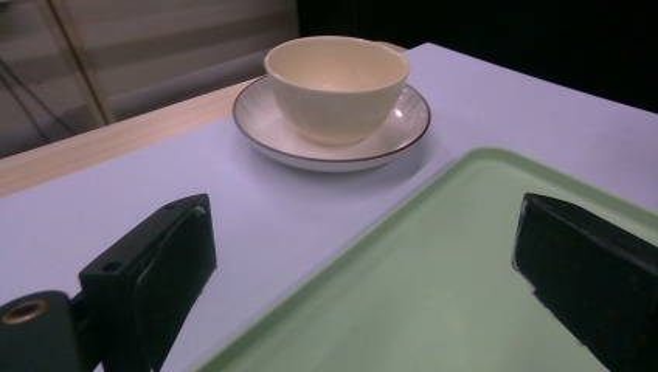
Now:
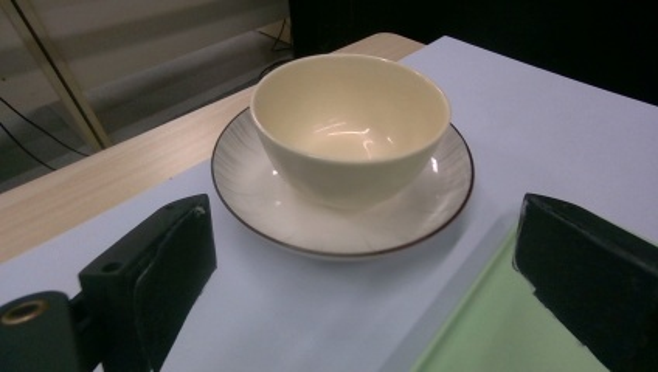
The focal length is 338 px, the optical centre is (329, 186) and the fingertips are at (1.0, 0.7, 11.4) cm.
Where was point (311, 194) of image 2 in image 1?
[310, 129]
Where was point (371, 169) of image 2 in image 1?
[354, 99]
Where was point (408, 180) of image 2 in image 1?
[379, 120]
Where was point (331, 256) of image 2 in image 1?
[325, 162]
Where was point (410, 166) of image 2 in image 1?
[380, 103]
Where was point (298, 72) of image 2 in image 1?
[301, 46]
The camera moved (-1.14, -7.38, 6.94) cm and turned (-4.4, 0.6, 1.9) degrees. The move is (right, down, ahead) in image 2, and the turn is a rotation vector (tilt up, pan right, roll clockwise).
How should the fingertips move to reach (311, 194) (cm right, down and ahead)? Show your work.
Same point in image 1: (310, 129)
Lens distortion: small
Without the rotation = (310, 129) rotated by (4.4, -0.6, -1.9) degrees = (304, 103)
Parallax in y = 103 - 194 = -91 px
Pixels from centre = 103 - 186 = -83 px
Depth = (focal length * move down - pixels from centre * move ahead) / parallax = (338 * (-7.38) - (-83) * 6.94) / (-91) = (-2494.44 - (-576.02)) / (-91) = -1918.42 / (-91) = 21.1 cm
Right of the camera = (x - centre x) * depth / focal length = (311 - 329) * 21.1 / 338 = -1.1 cm
Down from the camera = (y - centre y) * depth / focal length = (194 - 186) * 21.1 / 338 = 0.5 cm
From the fingertips = (right, down, depth) - fingertips = (-1.1, 0.5, 21.1) - (1.0, 0.7, 11.4) = (-2.1, -0.2, 9.7) cm
Between the fingers? no
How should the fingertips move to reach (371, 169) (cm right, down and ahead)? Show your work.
Same point in image 1: (354, 99)
Lens distortion: small
Without the rotation = (354, 99) rotated by (4.4, -0.6, -1.9) degrees = (348, 70)
Parallax in y = 70 - 169 = -99 px
Pixels from centre = 70 - 186 = -116 px
Depth = (focal length * move down - pixels from centre * move ahead) / parallax = (338 * (-7.38) - (-116) * 6.94) / (-99) = (-2494.44 - (-805.04)) / (-99) = -1689.4 / (-99) = 17.1 cm
Right of the camera = (x - centre x) * depth / focal length = (371 - 329) * 17.1 / 338 = 2.1 cm
Down from the camera = (y - centre y) * depth / focal length = (169 - 186) * 17.1 / 338 = -0.9 cm
From the fingertips = (right, down, depth) - fingertips = (2.1, -0.9, 17.1) - (1.0, 0.7, 11.4) = (1.1, -1.6, 5.7) cm
Between the fingers? no
